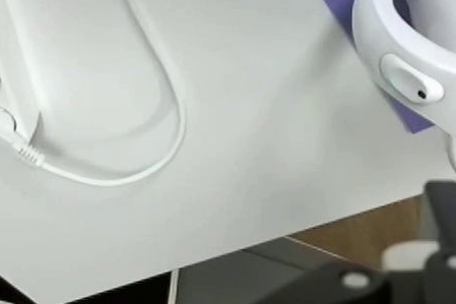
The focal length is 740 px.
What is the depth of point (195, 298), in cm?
143.4
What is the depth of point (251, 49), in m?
0.59
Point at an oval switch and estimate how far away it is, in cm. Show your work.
Position in the image: (411, 78)
Edge pixels: (380, 63), (438, 100)
Apparent size = sqrt((438 - 380)^2 + (100 - 63)^2) = 69 px
Physical size: about 3.7 cm
Distance = focal length * physical size / apparent size = 740 * 3.7 / 69 = 39.7 cm
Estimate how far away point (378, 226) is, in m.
1.82
